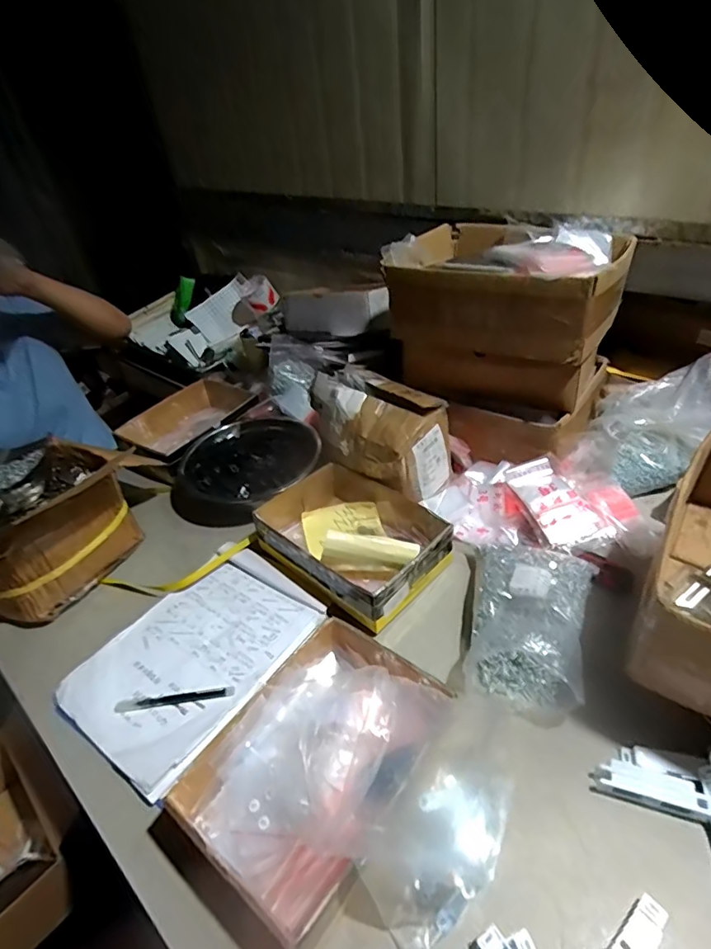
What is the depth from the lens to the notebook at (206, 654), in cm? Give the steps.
Opposite edges: (268, 565), (99, 752)
Real size across the view ~ 33.4 cm
Size in pixels = sqrt((268 - 99)**2 + (752 - 565)**2) = 252 px
Focal length ~ 500 px
Distance = focal length * real size / size in pixels = 500 * 33.4 / 252 = 66.3 cm
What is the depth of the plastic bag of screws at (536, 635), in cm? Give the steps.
Opposite edges: (530, 546), (530, 720)
Real size across the view ~ 21.3 cm
Size in pixels = 720 - 546 = 174 px
Distance = focal length * real size / size in pixels = 500 * 21.3 / 174 = 61.2 cm
